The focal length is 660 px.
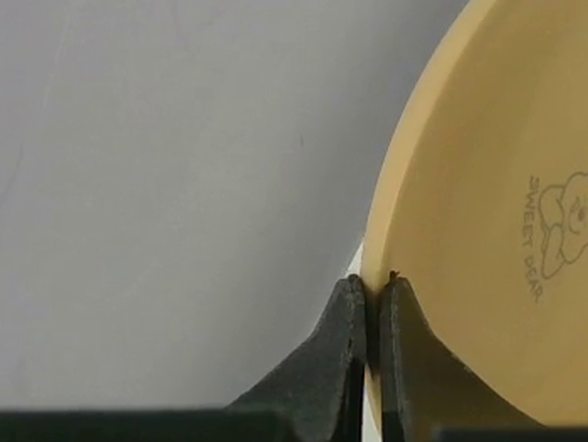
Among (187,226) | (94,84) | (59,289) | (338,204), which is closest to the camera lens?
(94,84)

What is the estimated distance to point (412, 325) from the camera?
4.28 inches

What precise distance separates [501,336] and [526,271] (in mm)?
20

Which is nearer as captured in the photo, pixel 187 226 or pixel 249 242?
pixel 187 226

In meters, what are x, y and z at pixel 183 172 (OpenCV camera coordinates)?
(-0.070, -0.032, 0.438)

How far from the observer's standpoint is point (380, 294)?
12.9cm

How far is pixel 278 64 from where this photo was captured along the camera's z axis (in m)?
0.449

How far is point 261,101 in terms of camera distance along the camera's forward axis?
0.451 m

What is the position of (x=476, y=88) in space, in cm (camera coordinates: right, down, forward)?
(4.2, -3.1, 14.8)

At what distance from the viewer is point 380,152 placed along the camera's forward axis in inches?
20.39

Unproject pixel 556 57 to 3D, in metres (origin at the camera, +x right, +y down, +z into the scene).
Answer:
(0.067, -0.042, 0.161)

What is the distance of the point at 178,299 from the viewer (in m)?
0.464

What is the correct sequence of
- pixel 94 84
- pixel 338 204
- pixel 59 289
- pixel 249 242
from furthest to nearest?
pixel 338 204
pixel 249 242
pixel 59 289
pixel 94 84

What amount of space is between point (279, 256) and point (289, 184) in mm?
56

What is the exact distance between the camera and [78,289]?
0.425 metres

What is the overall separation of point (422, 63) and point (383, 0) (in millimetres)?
63

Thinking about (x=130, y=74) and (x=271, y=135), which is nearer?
(x=130, y=74)

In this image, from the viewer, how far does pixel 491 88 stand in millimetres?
152

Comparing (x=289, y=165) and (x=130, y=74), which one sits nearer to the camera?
(x=130, y=74)

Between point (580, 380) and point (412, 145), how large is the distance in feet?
0.388

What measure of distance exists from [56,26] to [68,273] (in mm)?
144

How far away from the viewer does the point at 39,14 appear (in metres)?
0.365

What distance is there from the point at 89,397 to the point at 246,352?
0.113 metres
